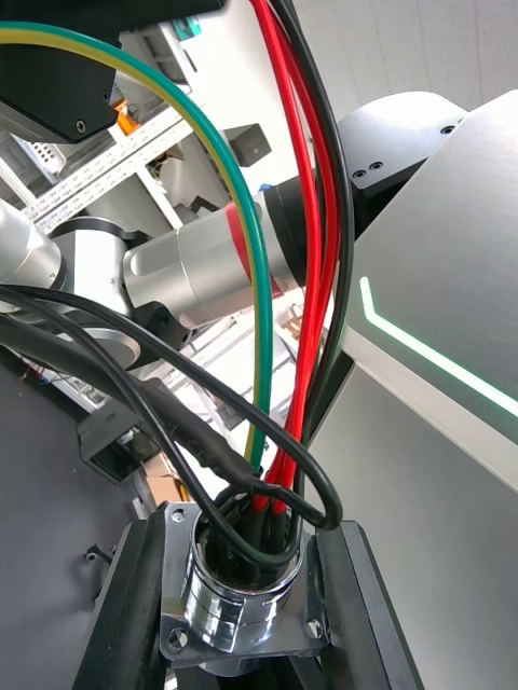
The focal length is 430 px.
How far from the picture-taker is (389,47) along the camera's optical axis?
2.29m

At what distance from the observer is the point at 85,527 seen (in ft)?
6.96

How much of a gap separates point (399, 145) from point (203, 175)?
269.1 cm

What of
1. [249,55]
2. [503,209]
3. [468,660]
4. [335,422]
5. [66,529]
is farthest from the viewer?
[249,55]

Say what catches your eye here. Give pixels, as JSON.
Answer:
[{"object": "flanged socket", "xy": [243, 592]}]

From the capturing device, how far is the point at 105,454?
2617 mm

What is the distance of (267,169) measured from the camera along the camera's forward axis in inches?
110.40

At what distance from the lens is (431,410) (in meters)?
0.14

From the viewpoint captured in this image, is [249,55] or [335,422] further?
[249,55]

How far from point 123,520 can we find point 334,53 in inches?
120.51

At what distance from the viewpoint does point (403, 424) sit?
15.7 cm

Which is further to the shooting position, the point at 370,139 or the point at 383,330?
the point at 370,139

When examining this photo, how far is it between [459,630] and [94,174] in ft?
7.23

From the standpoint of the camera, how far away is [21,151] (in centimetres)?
200.4

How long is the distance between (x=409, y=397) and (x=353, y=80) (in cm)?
295.5

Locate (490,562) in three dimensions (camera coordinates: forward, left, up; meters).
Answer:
(0.121, -0.068, -0.063)

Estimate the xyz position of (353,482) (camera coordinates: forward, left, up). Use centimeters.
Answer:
(16.3, -3.8, -5.4)

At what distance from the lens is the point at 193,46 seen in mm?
2237
